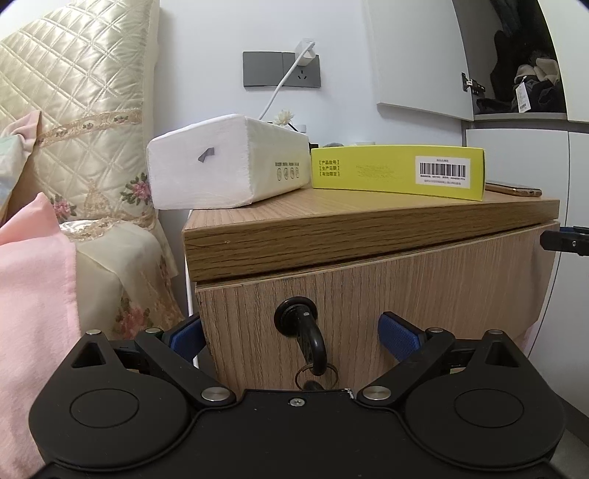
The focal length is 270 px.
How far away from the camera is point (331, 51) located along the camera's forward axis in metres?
0.526

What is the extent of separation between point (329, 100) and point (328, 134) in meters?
0.082

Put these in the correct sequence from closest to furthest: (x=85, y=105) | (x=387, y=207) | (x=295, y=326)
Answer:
(x=295, y=326)
(x=387, y=207)
(x=85, y=105)

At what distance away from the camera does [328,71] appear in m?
0.539

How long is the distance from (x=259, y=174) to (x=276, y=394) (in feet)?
0.437

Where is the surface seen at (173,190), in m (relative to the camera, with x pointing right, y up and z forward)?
(-0.087, 0.039, 0.175)

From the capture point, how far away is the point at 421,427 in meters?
0.045

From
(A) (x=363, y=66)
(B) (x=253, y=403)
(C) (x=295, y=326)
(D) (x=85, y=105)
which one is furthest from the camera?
(A) (x=363, y=66)

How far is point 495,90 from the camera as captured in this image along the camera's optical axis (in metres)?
0.648

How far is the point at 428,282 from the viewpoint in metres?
0.151

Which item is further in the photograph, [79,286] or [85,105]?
[85,105]

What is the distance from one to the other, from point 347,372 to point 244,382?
0.058 m

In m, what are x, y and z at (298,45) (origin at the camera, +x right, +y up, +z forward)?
(-0.002, 0.441, 0.484)

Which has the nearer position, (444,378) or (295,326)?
(444,378)

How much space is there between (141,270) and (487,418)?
12.57 inches

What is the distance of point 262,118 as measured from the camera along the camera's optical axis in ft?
1.739

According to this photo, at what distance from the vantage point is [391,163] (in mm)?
211

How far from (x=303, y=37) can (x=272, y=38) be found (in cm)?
7.3

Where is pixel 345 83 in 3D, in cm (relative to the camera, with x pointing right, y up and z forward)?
(10.7, 38.3, 55.9)

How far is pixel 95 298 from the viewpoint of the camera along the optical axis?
0.539 ft

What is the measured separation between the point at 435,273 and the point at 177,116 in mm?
542

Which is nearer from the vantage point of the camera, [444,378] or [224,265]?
[444,378]

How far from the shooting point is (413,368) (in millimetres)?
70
